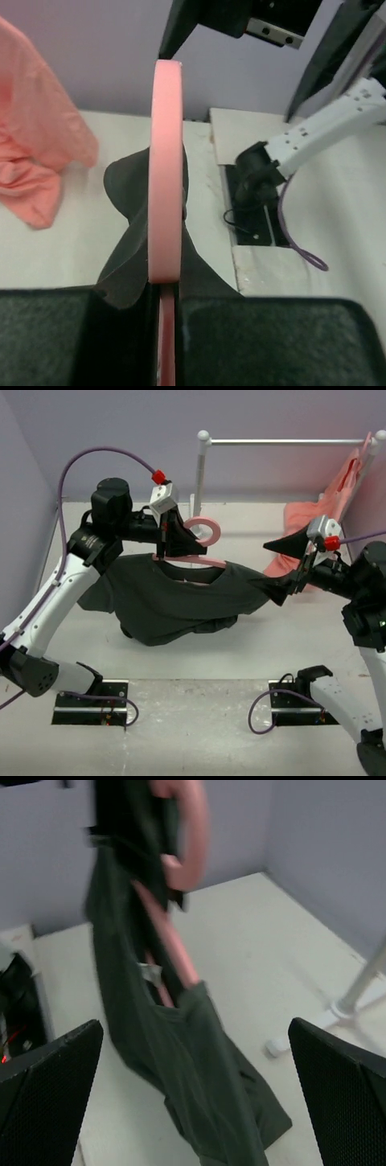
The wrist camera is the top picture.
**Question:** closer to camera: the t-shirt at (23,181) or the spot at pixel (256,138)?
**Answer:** The t-shirt at (23,181).

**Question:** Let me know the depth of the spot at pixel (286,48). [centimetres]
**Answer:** 72.0 cm.

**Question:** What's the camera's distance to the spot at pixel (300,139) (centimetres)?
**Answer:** 52.0 cm.

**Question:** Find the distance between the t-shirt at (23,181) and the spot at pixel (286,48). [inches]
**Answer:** 24.7 in.

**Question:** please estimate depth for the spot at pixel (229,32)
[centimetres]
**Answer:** 25.9 cm.

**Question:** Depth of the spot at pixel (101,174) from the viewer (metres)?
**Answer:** 0.651 m.

